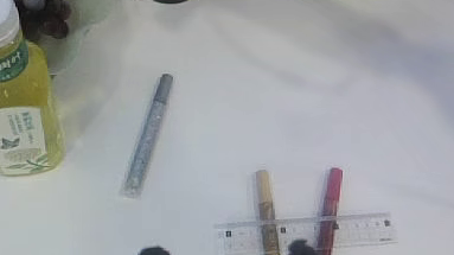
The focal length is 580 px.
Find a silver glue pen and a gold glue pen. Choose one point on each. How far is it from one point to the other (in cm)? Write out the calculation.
Silver glue pen: pixel (148, 135), depth ≈ 54.0 cm
Gold glue pen: pixel (264, 202), depth ≈ 53.1 cm
Difference in the image plane ≈ 12.3 cm
Depth difference = 54.0 − 53.1 = 0.9 cm
Straight-line distance = √(difference in the image plane² + depth difference²) = √(12.3² + 0.9²) = 12.3 cm
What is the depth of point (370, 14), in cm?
66.0
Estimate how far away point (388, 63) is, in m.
0.63
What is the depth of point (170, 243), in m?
0.51
